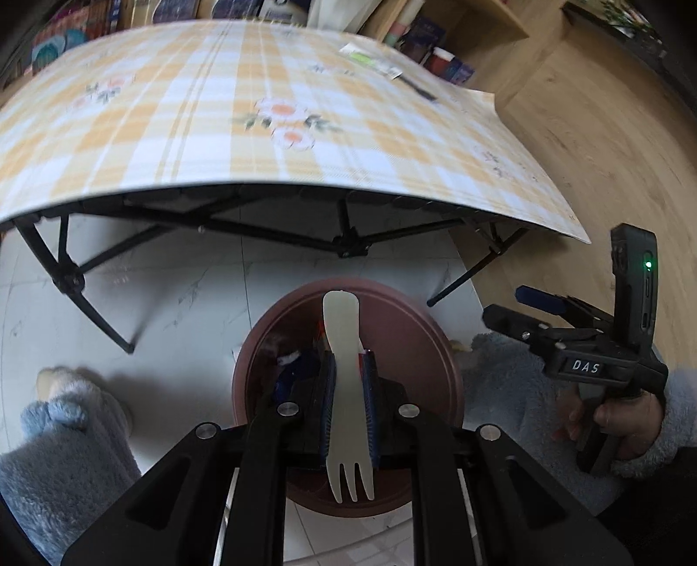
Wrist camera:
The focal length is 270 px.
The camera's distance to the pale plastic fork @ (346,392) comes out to 0.12 m.
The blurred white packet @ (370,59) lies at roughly 0.31 m from the camera.
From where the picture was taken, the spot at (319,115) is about 0.17 m away.
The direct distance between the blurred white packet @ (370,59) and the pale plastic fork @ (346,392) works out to 0.46 m.
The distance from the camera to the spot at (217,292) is 0.57 m.
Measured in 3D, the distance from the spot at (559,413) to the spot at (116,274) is 0.86 m.
